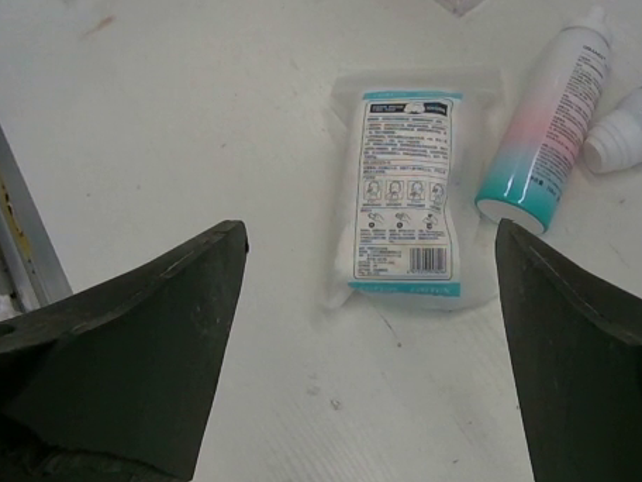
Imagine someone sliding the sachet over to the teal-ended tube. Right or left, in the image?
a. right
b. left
a
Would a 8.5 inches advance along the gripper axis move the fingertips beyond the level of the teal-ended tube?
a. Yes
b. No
a
